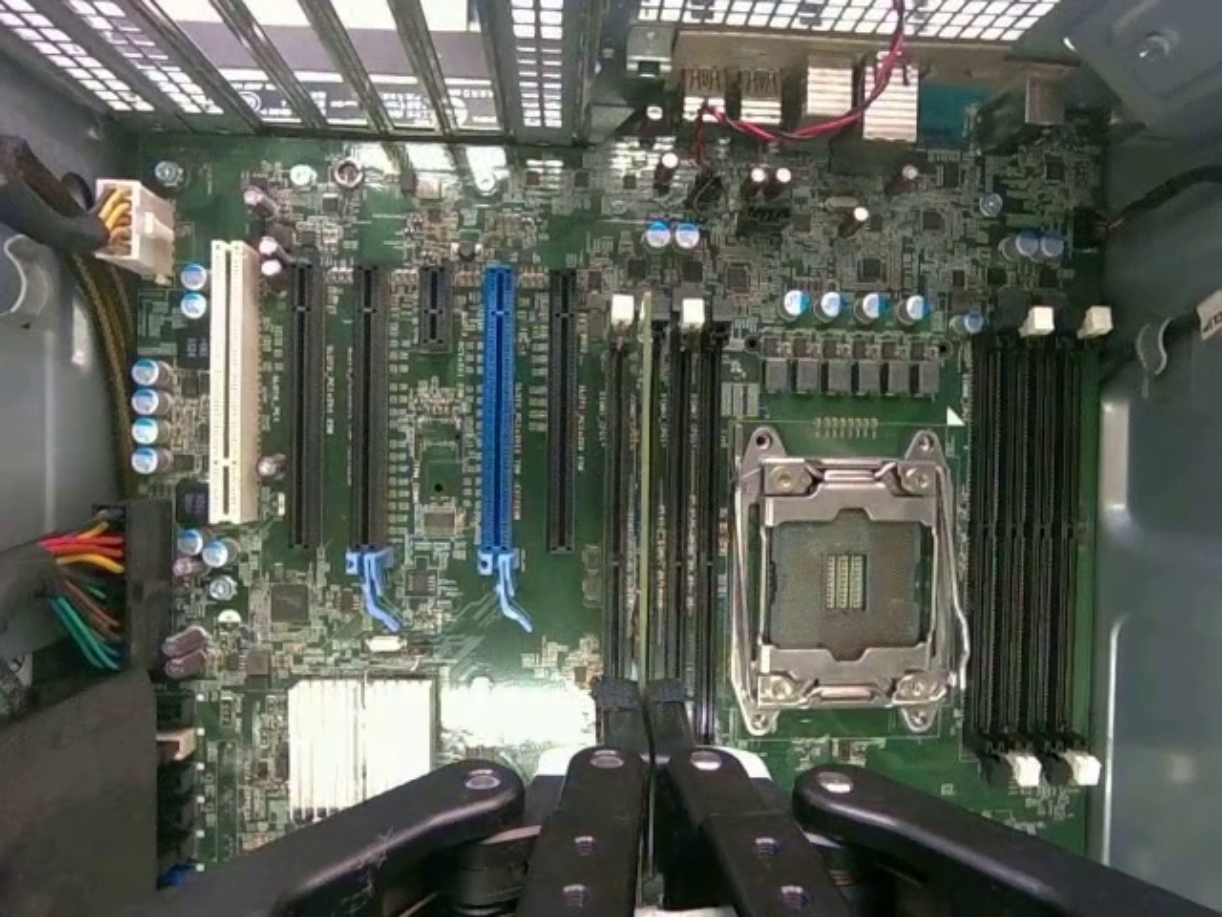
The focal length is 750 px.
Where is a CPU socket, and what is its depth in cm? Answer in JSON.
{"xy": [846, 606], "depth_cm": 25.3}
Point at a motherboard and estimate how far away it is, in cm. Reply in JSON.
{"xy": [541, 425], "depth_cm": 24.8}
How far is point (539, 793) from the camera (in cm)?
10.4
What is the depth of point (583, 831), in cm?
8.8
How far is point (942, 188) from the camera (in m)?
0.26
